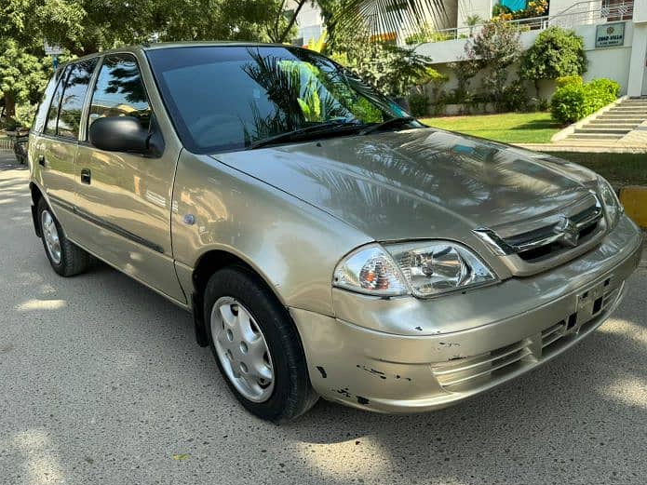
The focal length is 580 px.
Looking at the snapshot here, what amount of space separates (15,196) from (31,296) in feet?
18.6

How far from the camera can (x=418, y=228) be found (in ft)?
7.28

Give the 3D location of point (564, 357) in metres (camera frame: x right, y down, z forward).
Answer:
(1.28, 0.61, 3.13)

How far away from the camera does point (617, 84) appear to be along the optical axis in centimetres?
2115

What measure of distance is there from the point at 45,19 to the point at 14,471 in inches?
426

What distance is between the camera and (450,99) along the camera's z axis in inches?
1013

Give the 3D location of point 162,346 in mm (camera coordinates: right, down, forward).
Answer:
(-987, 638, 3568)

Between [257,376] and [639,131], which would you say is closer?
[257,376]

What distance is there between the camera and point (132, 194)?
3.25 m

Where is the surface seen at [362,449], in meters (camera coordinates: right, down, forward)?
(0.17, 0.89, 2.53)

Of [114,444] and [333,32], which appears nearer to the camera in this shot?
[114,444]

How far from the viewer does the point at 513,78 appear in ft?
81.4

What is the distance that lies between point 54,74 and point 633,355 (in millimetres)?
4719

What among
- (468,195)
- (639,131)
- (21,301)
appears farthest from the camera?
(639,131)

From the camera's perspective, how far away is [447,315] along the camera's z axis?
2092 millimetres

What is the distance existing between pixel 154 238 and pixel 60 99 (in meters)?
2.13

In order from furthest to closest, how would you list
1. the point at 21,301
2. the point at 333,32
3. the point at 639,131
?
the point at 639,131 > the point at 333,32 > the point at 21,301

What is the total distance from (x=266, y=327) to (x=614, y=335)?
2140 millimetres

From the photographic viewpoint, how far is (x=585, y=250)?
2.57m

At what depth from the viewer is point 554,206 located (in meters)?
2.55

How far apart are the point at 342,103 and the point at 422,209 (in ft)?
4.83

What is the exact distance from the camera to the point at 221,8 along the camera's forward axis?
12.1 meters
